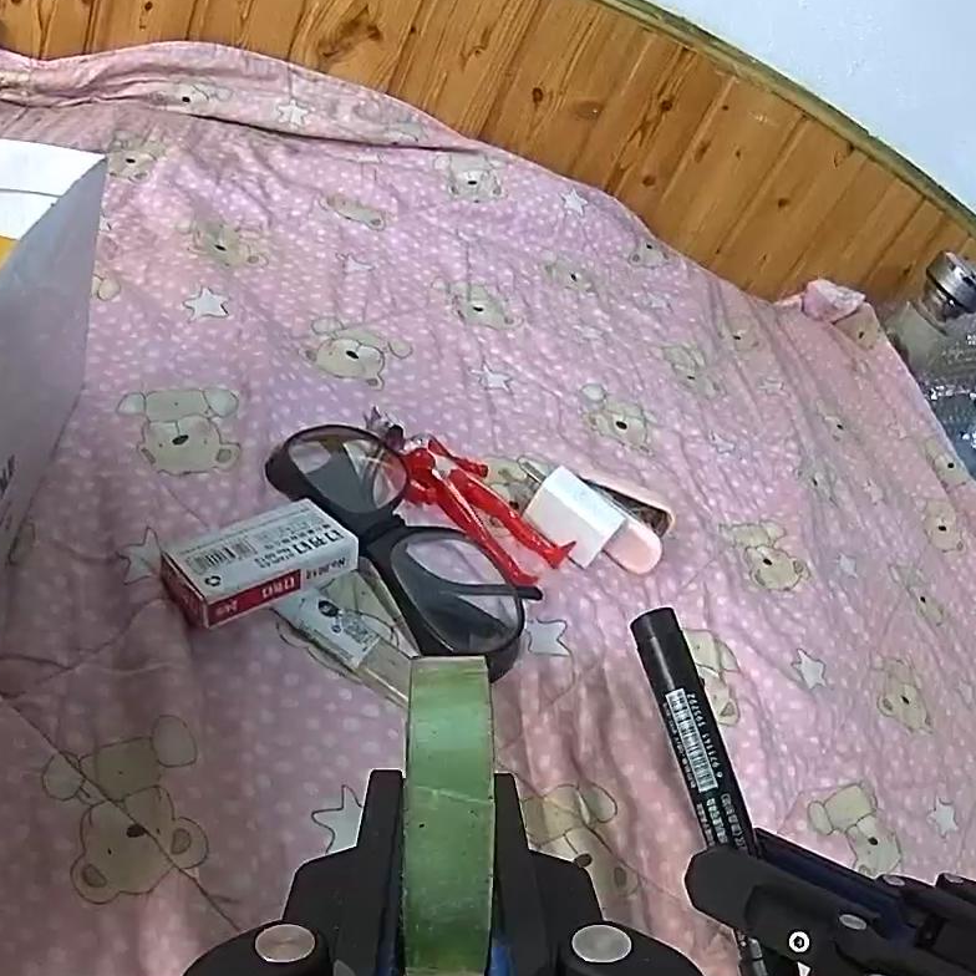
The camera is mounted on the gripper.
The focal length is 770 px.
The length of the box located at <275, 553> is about 73 mm.
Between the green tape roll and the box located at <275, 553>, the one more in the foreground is the green tape roll.
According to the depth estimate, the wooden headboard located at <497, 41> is 526 mm from the camera.
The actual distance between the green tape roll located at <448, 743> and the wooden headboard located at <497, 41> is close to 659 mm.
